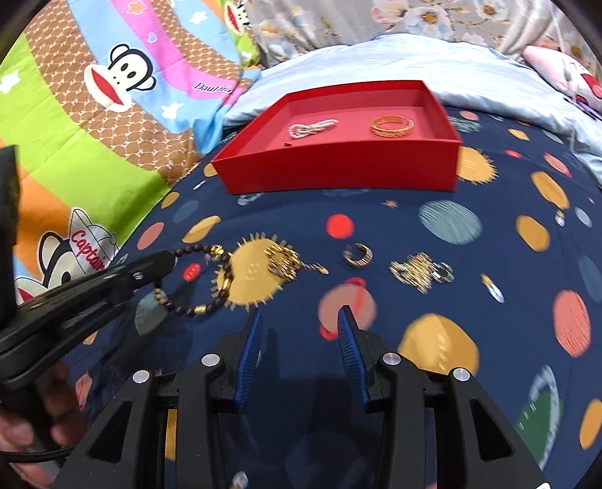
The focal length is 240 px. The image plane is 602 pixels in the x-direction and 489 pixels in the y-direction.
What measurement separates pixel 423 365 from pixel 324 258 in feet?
0.328

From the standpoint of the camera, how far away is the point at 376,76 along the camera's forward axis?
386mm

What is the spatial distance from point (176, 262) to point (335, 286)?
164 millimetres

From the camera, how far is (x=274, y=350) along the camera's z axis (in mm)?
138

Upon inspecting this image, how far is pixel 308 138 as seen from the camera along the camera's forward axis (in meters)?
0.315

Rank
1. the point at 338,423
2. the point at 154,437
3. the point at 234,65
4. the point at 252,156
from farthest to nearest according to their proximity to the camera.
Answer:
the point at 234,65, the point at 252,156, the point at 338,423, the point at 154,437

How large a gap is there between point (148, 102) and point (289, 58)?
866mm

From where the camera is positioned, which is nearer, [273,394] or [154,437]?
[154,437]

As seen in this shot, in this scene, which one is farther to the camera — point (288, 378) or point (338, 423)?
point (288, 378)

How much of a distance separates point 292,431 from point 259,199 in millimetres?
213

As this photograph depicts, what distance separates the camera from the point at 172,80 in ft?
1.517

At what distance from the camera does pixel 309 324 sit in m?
0.144

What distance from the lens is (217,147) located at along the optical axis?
0.432 meters

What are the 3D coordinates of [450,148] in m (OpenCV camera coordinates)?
(0.113, -0.075, 0.147)

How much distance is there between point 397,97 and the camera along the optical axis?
31.4cm

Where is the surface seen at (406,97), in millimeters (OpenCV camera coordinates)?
(170, -240, 307)

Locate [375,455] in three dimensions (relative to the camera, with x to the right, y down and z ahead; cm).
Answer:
(3.8, 10.6, 8.1)

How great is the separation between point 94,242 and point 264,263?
300 millimetres

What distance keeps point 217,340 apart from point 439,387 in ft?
0.465

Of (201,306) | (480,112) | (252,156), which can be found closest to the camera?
(201,306)

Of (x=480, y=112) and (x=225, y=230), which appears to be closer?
(x=225, y=230)

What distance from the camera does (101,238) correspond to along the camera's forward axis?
0.275 meters

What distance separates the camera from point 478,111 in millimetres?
275
